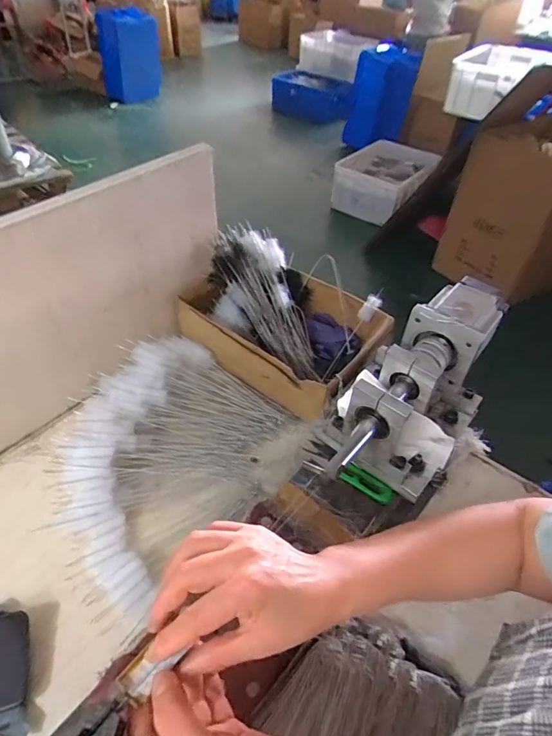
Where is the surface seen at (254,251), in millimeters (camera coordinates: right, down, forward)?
(-34, -183, 712)

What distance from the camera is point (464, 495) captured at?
0.57 meters

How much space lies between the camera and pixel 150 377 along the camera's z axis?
2.033 feet

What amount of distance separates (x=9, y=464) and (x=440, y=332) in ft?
1.83

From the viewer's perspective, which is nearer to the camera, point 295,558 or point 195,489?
point 295,558

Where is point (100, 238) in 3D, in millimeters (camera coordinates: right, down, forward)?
(-211, -156, 546)

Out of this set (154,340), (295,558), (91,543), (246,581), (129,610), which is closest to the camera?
(246,581)

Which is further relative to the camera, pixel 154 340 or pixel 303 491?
pixel 154 340

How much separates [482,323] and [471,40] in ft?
7.26

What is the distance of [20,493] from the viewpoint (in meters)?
0.56

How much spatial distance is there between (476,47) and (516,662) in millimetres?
2609

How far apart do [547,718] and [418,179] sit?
2.27 meters

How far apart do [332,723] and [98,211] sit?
0.56 metres

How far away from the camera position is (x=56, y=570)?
0.49 m

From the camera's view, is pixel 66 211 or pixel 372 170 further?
pixel 372 170

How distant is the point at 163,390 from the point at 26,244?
23.7 cm

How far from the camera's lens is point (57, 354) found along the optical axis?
577mm

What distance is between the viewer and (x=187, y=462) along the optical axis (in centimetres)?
57.2

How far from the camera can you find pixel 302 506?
504 millimetres

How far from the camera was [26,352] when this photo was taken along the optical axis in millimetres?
546

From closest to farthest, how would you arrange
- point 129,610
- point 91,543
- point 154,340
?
point 129,610 → point 91,543 → point 154,340

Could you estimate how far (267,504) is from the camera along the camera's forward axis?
0.49 m

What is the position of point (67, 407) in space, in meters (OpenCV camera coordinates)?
(-0.286, 0.054, 0.625)
